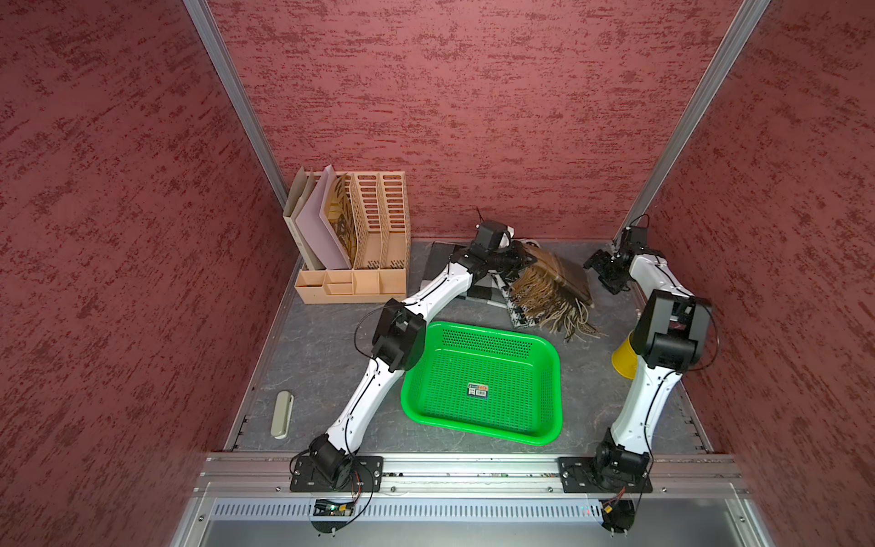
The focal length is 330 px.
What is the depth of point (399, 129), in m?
0.94
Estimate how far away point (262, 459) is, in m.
0.78
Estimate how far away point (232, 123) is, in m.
0.86
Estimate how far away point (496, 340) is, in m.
0.90
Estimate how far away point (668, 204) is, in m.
1.02
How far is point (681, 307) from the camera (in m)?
0.60
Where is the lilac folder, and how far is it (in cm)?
(313, 229), 92.2 cm
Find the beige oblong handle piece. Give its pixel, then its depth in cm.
(282, 410), 81.1 cm
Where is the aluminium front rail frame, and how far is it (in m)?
(695, 500), 0.773 m
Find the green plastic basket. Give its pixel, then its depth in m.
(501, 385), 0.886 m
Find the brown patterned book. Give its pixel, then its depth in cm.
(344, 211), 106.2 cm
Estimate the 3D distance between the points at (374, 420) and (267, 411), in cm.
27.5
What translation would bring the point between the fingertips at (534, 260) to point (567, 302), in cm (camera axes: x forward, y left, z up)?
2.0, -9.9, -12.1
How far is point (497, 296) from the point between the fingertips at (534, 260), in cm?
18.0
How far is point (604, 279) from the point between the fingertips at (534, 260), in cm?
20.6
